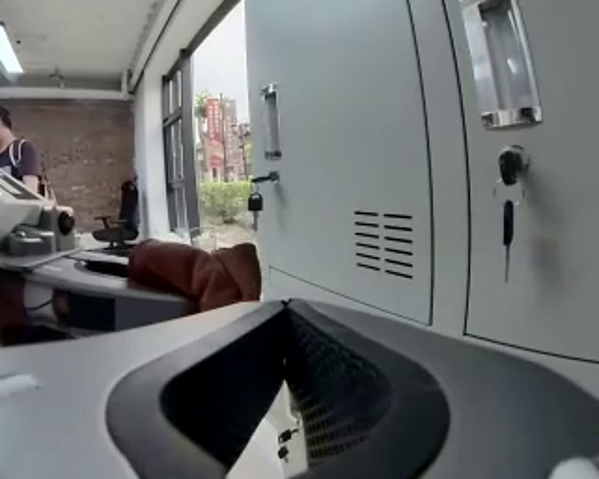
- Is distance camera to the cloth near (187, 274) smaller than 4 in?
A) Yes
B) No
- B) No
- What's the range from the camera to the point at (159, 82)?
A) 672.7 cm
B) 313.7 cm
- B) 313.7 cm
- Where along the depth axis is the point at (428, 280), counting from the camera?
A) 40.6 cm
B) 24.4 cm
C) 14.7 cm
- B) 24.4 cm
